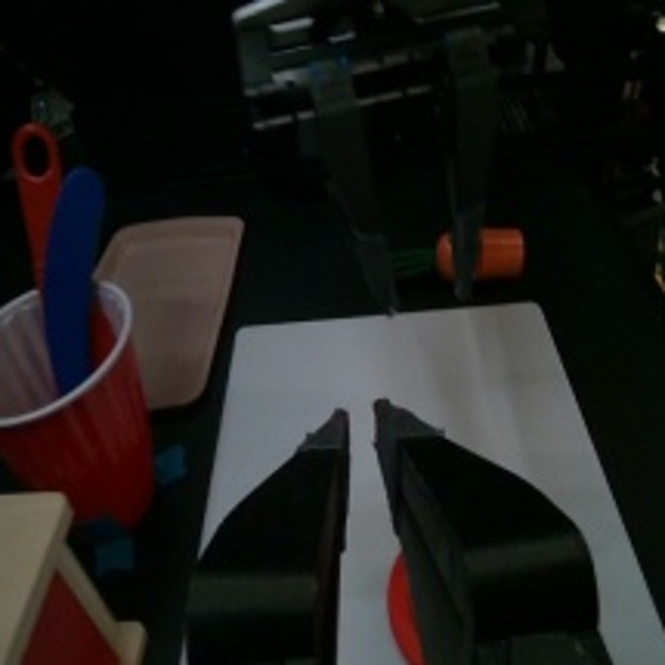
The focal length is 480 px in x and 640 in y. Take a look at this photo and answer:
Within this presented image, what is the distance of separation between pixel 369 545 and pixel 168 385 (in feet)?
0.640

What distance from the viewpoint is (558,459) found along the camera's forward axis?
315 millimetres

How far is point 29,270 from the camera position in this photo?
528 mm

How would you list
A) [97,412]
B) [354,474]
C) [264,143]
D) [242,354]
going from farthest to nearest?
[264,143] → [242,354] → [354,474] → [97,412]

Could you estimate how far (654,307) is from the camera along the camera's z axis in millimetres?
391

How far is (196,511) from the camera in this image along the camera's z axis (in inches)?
12.75

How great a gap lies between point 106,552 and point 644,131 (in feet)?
2.034

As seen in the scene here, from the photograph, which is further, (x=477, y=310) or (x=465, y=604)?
(x=477, y=310)

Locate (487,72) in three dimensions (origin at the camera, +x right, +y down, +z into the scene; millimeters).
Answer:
(67, -84, 206)

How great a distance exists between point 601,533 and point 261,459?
0.223 m

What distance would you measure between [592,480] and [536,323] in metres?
0.120

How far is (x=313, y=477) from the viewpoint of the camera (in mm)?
99

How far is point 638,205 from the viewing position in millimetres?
714

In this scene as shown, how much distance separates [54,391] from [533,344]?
1.148 ft

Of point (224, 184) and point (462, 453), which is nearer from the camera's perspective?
point (462, 453)

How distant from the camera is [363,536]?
0.981 ft

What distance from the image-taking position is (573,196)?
0.504 meters

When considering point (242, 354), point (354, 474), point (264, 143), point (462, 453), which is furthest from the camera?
point (264, 143)

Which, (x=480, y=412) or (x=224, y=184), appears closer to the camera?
(x=480, y=412)

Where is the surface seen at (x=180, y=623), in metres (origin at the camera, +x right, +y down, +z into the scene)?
(-0.088, 0.127, 0.279)

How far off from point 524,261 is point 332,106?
0.300 metres

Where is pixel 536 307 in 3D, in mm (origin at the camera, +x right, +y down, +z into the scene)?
(175, -16, 405)

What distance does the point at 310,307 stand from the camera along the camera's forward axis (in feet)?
1.441
